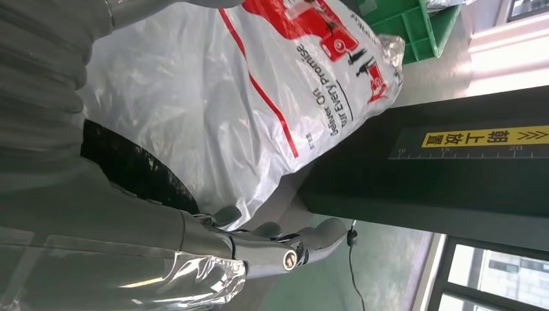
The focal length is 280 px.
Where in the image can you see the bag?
[214, 97]

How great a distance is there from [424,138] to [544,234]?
0.121 meters

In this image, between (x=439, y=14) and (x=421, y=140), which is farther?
(x=439, y=14)

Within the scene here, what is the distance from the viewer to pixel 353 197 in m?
0.269

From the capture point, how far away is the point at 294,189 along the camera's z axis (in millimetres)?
319

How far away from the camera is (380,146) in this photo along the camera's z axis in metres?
0.301

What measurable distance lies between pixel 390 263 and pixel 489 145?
1.314 ft

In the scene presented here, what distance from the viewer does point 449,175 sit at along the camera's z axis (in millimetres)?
229

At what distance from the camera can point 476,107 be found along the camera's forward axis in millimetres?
270

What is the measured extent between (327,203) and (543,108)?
7.94 inches

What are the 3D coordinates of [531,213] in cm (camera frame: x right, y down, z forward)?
(16.5, 3.5, 17.6)

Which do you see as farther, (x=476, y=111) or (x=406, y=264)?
(x=406, y=264)

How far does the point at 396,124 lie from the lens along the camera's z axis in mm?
315

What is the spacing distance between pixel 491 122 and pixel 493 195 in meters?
0.086

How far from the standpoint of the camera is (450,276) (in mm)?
2341

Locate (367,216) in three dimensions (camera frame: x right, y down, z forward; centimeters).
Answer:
(9.2, 5.6, 27.2)

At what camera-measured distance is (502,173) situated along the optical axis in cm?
20.6

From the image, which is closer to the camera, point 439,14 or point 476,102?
point 476,102
